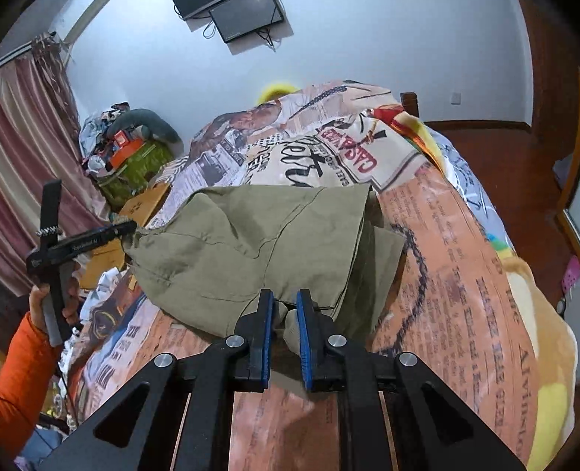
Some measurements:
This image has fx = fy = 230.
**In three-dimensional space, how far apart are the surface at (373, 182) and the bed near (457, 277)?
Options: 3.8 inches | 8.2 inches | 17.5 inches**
8.2 inches

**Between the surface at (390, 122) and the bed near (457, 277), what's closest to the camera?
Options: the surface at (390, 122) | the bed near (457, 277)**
the bed near (457, 277)

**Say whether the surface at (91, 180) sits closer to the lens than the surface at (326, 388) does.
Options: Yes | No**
No

